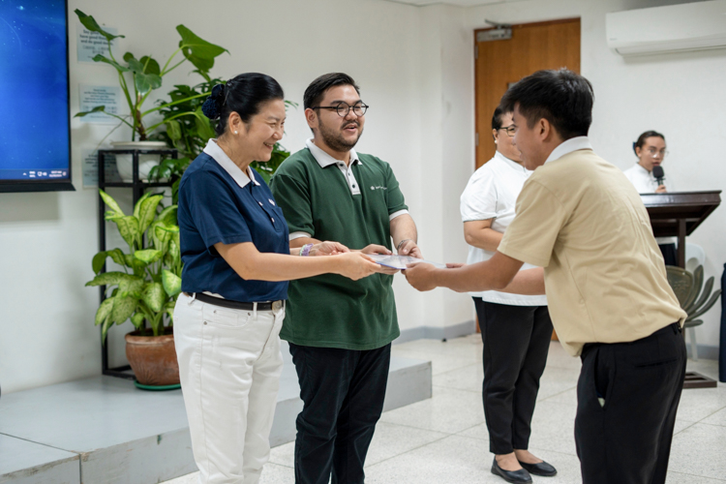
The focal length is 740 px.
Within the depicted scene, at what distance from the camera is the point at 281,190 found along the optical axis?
2.38 metres

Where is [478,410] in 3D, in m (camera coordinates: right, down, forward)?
(0.67, 0.97, 4.25)

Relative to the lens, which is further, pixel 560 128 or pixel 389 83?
pixel 389 83

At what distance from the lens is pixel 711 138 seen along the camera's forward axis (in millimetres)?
5348

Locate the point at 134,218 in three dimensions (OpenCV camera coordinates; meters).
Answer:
(-1.18, -0.12, 3.80)

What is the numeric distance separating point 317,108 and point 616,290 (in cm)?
120

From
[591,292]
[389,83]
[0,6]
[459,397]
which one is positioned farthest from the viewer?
[389,83]

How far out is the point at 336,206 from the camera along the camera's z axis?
2406 mm

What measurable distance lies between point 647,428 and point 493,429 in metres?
1.44

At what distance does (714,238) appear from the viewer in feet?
17.6

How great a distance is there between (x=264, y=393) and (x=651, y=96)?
4.47m

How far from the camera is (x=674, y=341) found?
5.63ft

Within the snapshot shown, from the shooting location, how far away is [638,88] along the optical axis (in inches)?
221

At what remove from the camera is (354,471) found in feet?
8.14

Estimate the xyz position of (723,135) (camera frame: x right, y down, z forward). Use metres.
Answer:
(2.59, -0.77, 5.30)

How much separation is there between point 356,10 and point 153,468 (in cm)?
390

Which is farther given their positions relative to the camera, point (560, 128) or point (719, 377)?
point (719, 377)

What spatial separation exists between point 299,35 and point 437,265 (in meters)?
3.52

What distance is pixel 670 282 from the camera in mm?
4574

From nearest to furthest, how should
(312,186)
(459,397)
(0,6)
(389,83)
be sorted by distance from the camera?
1. (312,186)
2. (0,6)
3. (459,397)
4. (389,83)

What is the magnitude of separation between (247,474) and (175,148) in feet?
7.81

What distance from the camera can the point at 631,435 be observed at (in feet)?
5.60

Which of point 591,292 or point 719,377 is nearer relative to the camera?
point 591,292
